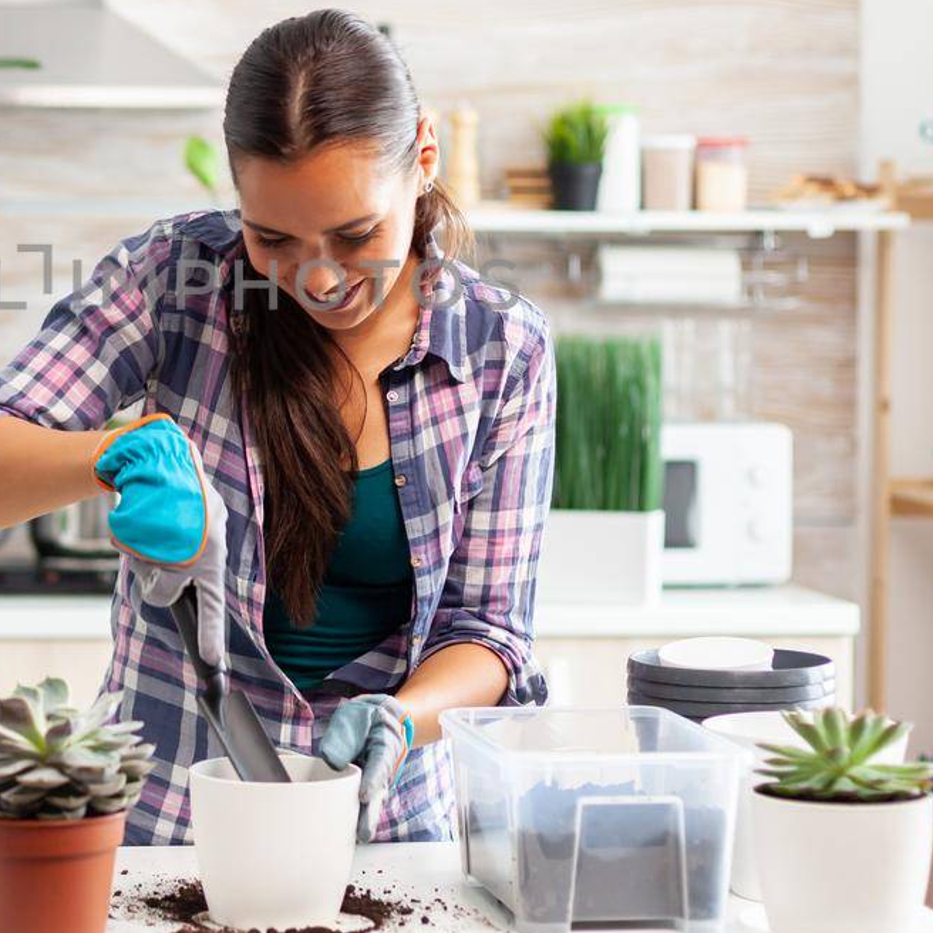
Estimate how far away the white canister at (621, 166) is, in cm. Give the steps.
Edge pixels: (627, 108), (618, 214)
Real span ~ 18.4 cm
Span in the image = sqrt((627 - 618)**2 + (214 - 108)**2) = 106 px
Focal length ~ 1950 px
Depth = focal length * real span / span in the image = 1950 * 18.4 / 106 = 338.5 cm
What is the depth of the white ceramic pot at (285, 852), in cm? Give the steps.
Edge pixels: (287, 751), (287, 929)
Real span ~ 12.3 cm
Span in the image = 929 - 751 = 178 px
Depth = focal length * real span / span in the image = 1950 * 12.3 / 178 = 134.7 cm
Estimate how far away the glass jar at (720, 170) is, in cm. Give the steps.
Edge pixels: (721, 136), (721, 214)
Real span ~ 13.4 cm
Span in the image = 214 - 136 = 78 px
Depth = focal length * real span / span in the image = 1950 * 13.4 / 78 = 335.0 cm
